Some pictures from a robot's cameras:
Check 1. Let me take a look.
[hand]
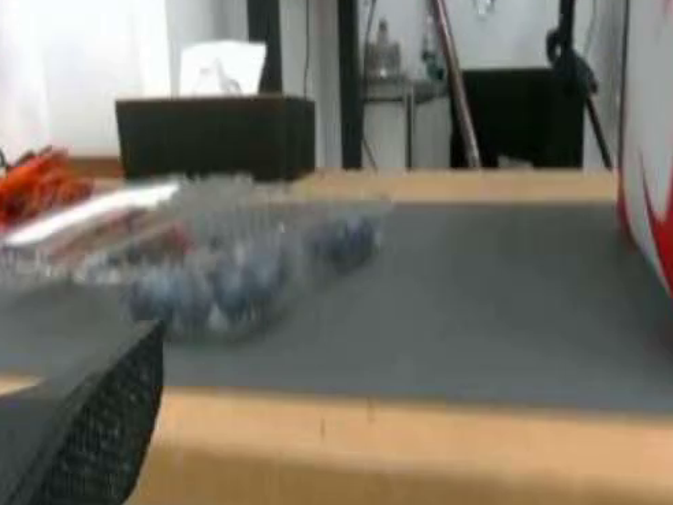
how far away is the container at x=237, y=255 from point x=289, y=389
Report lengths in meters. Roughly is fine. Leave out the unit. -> 0.07
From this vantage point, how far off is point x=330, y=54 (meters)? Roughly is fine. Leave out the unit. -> 1.44
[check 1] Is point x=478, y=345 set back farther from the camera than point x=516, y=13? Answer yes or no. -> No
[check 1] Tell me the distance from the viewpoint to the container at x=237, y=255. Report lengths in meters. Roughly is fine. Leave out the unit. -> 0.32
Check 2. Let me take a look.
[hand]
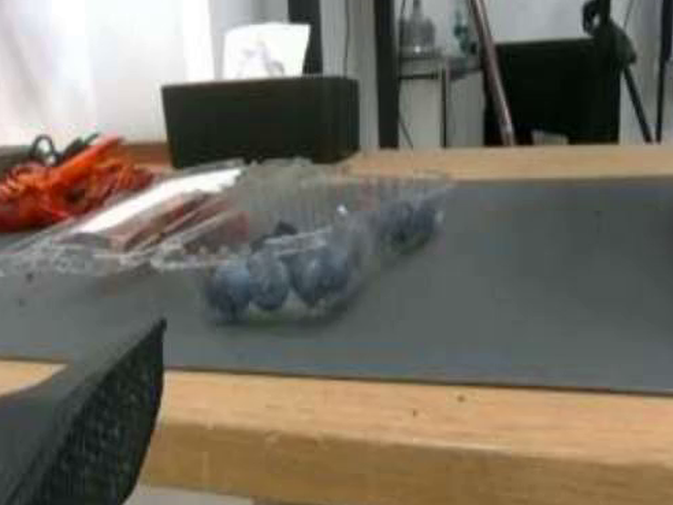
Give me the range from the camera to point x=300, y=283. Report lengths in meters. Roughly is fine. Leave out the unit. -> 0.31
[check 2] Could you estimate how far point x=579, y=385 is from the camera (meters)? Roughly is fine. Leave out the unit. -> 0.23
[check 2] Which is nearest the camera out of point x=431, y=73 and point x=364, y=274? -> point x=364, y=274
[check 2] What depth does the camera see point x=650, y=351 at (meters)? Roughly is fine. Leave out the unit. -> 0.25
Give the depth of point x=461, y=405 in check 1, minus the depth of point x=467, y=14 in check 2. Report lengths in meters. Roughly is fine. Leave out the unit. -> -2.43
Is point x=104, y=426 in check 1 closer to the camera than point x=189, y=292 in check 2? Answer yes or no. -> Yes
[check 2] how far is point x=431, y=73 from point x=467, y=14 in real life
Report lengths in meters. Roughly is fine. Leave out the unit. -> 0.91
